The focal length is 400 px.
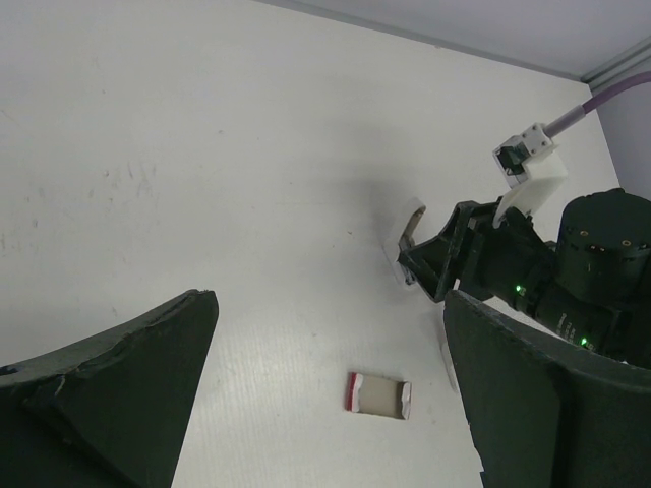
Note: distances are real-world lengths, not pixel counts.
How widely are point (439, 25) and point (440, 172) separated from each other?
0.760 ft

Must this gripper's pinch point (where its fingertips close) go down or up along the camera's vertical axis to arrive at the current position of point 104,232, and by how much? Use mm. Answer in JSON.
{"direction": "up", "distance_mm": 32}

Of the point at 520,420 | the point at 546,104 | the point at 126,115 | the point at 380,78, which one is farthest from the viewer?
the point at 546,104

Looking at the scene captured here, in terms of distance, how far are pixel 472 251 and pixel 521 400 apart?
276mm

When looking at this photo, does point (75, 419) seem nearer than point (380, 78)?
Yes

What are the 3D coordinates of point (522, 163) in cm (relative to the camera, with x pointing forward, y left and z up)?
(31.0, -15.3, 6.6)

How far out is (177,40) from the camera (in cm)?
41.5

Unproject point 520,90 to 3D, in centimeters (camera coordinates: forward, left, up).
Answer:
(67.3, -33.1, 26.7)

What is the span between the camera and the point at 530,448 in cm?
8.4

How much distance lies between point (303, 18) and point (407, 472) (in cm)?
54.2

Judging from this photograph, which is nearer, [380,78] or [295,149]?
[295,149]

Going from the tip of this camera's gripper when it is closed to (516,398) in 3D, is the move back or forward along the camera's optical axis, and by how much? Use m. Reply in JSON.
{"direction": "back", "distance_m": 0.059}

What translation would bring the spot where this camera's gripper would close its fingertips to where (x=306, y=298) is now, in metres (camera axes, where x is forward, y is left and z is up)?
(0.261, 0.020, -0.034)

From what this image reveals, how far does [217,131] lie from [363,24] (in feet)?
0.933

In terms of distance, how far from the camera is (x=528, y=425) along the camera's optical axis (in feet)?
0.279

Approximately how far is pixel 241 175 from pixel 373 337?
0.222m

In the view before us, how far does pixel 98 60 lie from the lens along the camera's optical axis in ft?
1.229

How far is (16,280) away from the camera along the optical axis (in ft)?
1.007

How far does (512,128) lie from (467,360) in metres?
0.618

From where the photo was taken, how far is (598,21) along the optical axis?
639 millimetres

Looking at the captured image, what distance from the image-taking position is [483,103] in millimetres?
621

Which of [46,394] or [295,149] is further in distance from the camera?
[295,149]

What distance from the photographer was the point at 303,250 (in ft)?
1.385

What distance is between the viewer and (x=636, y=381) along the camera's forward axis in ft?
0.212

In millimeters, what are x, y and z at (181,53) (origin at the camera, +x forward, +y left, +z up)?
(414, 151, 204)

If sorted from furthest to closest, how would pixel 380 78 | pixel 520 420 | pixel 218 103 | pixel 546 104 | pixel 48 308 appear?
1. pixel 546 104
2. pixel 380 78
3. pixel 218 103
4. pixel 48 308
5. pixel 520 420

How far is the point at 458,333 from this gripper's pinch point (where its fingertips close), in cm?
4.8
